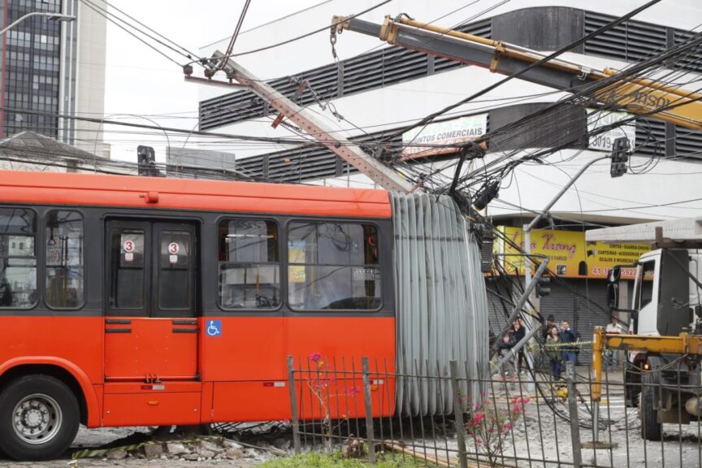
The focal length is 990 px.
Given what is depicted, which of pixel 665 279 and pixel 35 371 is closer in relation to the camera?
pixel 35 371

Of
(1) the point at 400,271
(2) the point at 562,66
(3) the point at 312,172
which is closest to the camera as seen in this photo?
(1) the point at 400,271

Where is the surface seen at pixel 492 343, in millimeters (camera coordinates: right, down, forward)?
(2132, 1643, 14945)

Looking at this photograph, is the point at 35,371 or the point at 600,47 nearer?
the point at 35,371

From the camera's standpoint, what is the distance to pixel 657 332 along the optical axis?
14812mm

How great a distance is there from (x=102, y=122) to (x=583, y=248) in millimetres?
21944

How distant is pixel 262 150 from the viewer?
42156mm

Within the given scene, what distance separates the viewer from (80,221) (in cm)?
1192

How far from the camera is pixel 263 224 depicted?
41.9ft

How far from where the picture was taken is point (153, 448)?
11.8 meters

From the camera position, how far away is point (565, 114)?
16.5 m

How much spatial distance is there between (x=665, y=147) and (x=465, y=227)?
24043 millimetres

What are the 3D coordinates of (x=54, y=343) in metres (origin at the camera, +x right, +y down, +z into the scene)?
(-3.43, 1.27, 11.52)

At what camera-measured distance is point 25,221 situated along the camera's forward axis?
1168 centimetres

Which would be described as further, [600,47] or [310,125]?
[600,47]

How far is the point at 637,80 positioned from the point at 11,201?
10.2 m

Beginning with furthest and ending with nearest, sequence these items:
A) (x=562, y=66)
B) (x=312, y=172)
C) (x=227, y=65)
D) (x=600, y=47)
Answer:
(x=312, y=172), (x=600, y=47), (x=227, y=65), (x=562, y=66)

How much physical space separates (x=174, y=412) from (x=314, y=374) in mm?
1776

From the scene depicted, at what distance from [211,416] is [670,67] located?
810 cm

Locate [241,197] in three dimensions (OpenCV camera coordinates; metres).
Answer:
(-1.40, -0.46, 12.73)

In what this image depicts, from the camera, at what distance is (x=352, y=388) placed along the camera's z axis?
496 inches

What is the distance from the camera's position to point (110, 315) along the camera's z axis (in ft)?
39.0

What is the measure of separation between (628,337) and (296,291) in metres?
4.29
